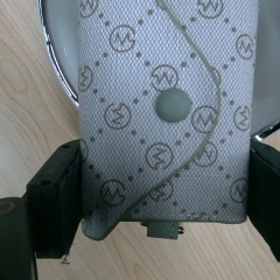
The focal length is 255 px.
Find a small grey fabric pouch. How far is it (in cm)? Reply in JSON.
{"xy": [165, 111], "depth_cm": 7.8}
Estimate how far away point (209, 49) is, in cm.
7.7
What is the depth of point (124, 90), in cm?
7.9
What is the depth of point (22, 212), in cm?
6.3
